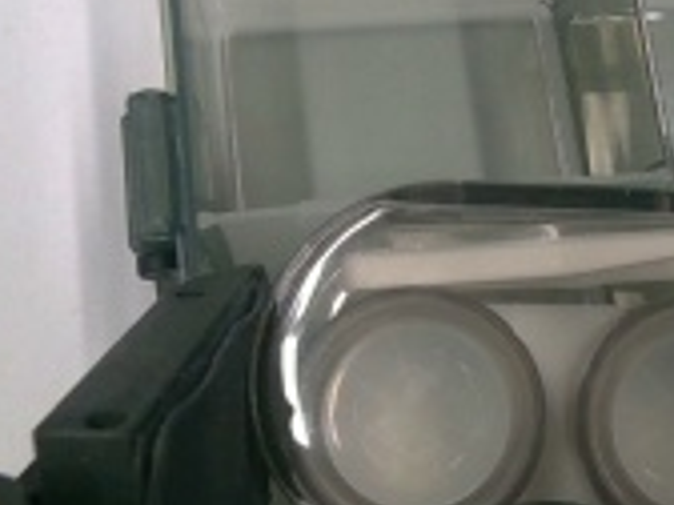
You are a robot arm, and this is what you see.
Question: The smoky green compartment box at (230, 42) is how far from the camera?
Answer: I'd say 6.4 inches.

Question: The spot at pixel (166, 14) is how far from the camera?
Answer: I'd say 4.7 inches.

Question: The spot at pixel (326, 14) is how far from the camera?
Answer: I'd say 6.2 inches.

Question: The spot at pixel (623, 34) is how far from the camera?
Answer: I'd say 4.9 inches.

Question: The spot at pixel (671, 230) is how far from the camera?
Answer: I'd say 3.1 inches.

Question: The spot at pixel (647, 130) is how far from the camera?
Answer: I'd say 4.7 inches.

